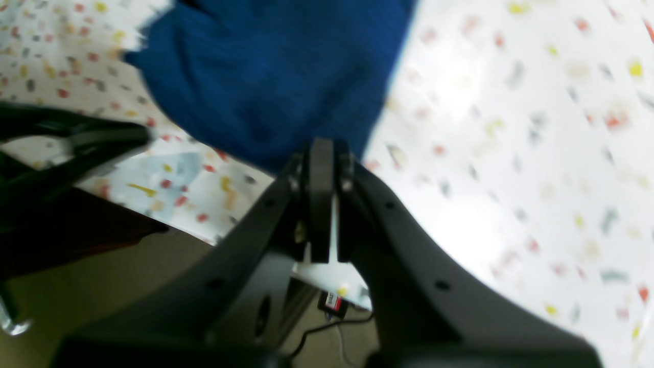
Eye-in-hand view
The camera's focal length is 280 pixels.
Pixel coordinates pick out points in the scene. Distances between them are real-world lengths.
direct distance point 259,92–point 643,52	22.6 centimetres
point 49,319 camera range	143.4 centimetres
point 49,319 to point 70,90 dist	185.6 centimetres
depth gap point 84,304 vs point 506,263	116.9 centimetres
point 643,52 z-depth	15.1 centimetres
